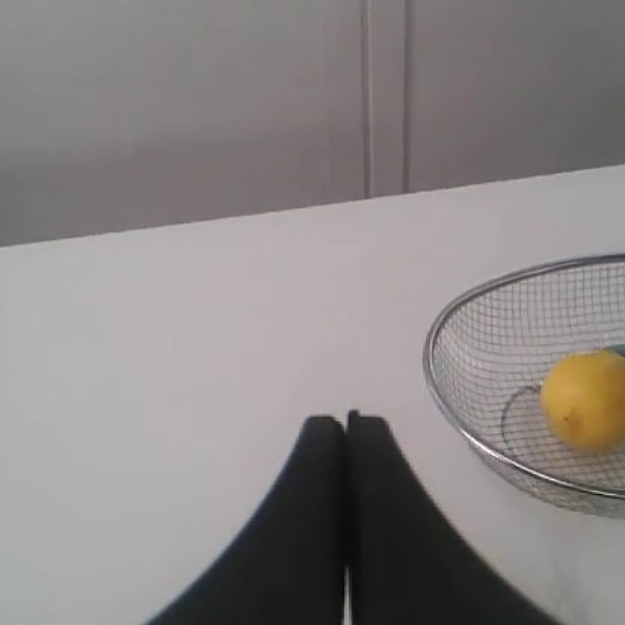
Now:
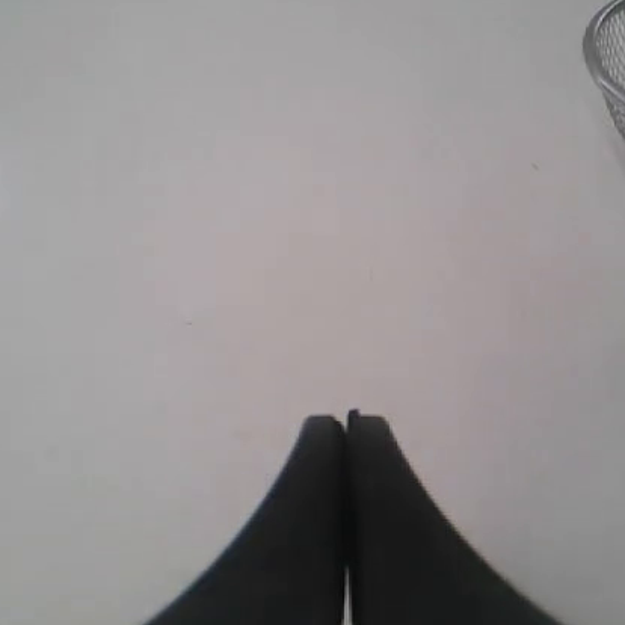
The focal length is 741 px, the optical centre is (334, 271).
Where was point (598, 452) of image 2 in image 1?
out of view
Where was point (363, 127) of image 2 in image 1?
[249, 430]
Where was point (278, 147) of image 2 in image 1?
[172, 459]
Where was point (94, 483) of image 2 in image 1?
out of view
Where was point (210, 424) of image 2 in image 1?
out of view
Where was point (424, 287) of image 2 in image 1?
hidden
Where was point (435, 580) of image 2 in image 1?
on the gripper
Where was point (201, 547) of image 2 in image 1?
out of view
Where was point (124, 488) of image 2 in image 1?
out of view
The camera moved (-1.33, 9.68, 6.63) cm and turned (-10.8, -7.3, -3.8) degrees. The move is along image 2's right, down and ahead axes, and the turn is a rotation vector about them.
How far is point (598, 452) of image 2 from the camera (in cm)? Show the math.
Same point in image 1: out of view, so can't triangulate
Depth by eye ≈ 26.2 cm
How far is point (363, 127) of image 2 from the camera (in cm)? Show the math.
Same point in image 1: (249, 430)
Lens distortion: small
With the camera's turn undone = (249, 430) rotated by (10.8, 7.3, 3.8) degrees = (339, 285)
Parallax in y = 285 − 127 = 158 px
Pixels from centre = 285 − 271 = 14 px
Depth = (focal length × move down − pixels from centre × move ahead) ÷ parallax = (741 × 9.68 − 14 × 6.63) ÷ 158 = (7172.88 − 92.82) ÷ 158 = 7080.06 ÷ 158 = 44.8 cm
